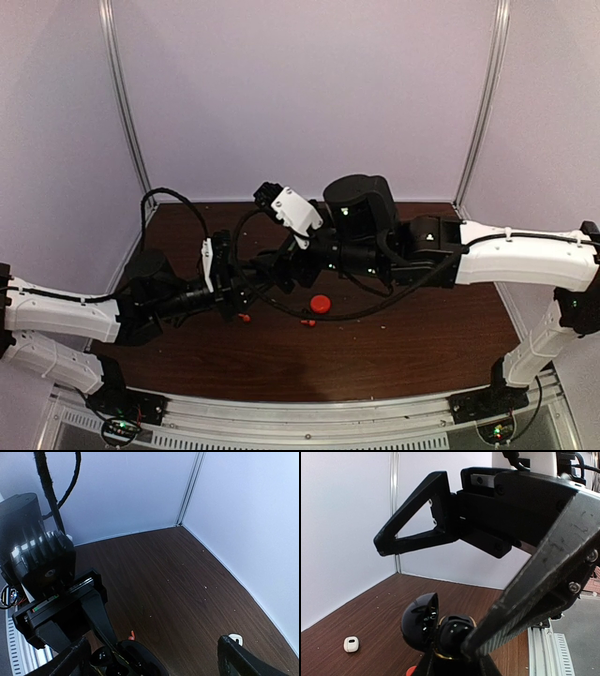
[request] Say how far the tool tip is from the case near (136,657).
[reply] 0.8 in.
